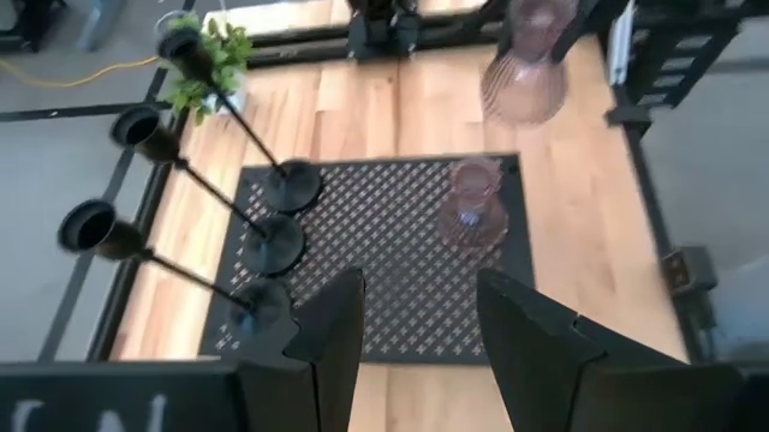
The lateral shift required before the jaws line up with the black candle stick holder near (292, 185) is 0.114 meters to the left.
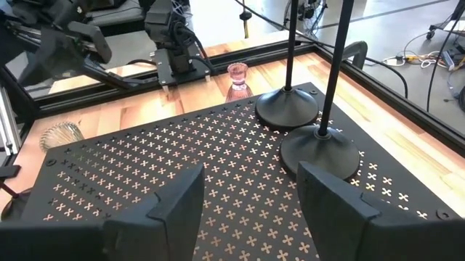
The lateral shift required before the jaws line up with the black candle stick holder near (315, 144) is 0.061 meters to the right.
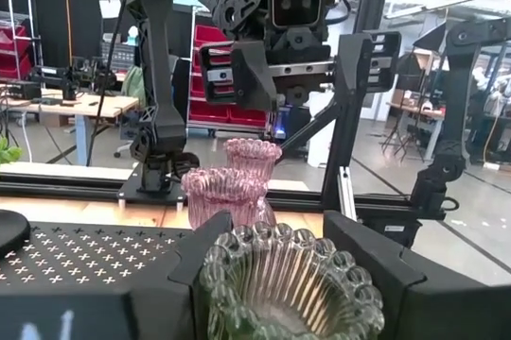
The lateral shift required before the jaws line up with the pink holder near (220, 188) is 0.023 meters to the left.
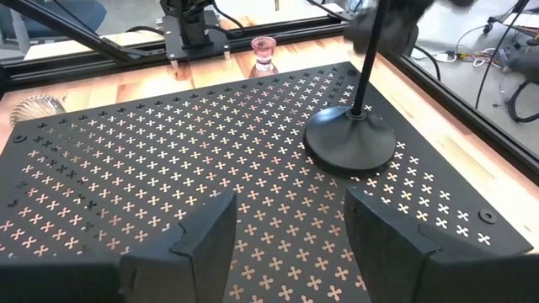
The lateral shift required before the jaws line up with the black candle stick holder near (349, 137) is 0.047 meters to the right.
